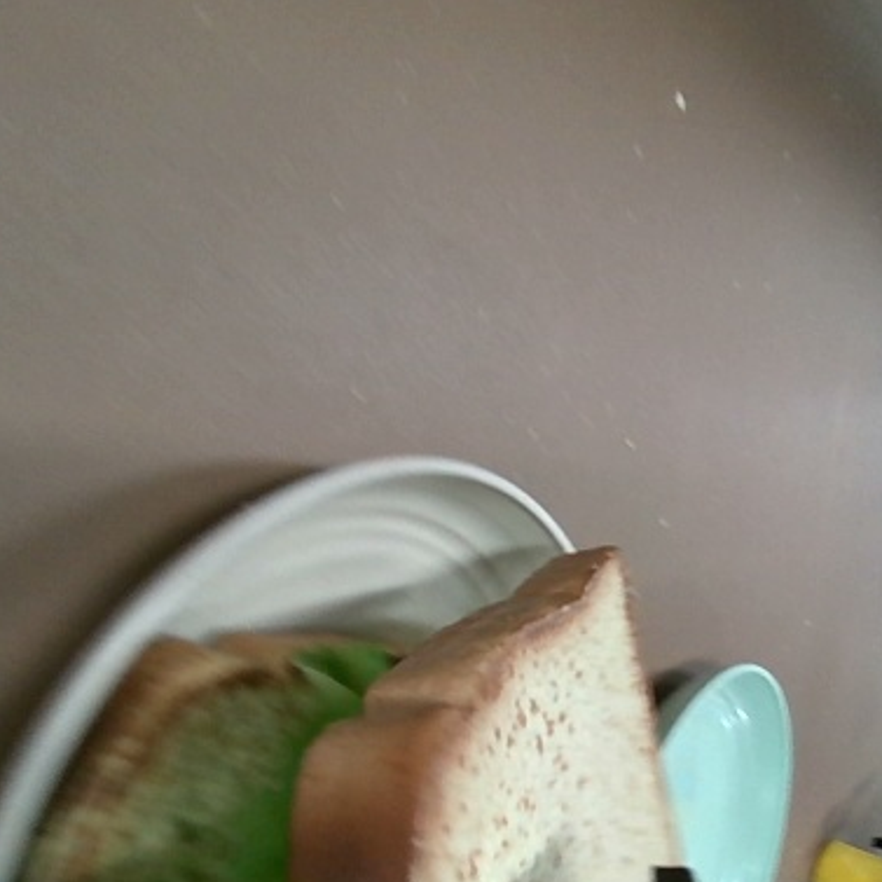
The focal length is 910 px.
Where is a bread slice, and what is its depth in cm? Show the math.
Pixel: (129, 862)
Endpoints: (62, 787), (235, 874)
Apparent size = √((235 - 62)² + (874 - 787)²) = 194 px
Physical size ≈ 3.8 cm
Distance from the camera = focal length · physical size / apparent size = 910 · 3.8 / 194 = 17.8 cm
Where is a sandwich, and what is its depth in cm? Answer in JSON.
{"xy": [448, 822], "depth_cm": 12.2}
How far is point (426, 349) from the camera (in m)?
0.244
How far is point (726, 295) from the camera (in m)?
0.397
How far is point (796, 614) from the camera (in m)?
0.555
